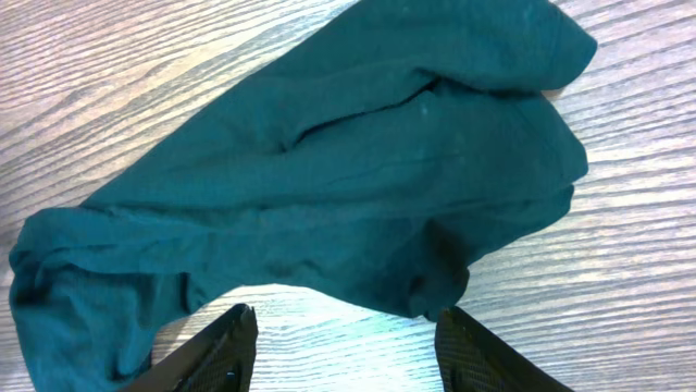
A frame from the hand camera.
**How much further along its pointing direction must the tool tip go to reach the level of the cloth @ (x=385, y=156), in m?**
0.114 m.

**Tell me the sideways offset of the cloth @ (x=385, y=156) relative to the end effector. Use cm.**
Right by 2.2 cm.

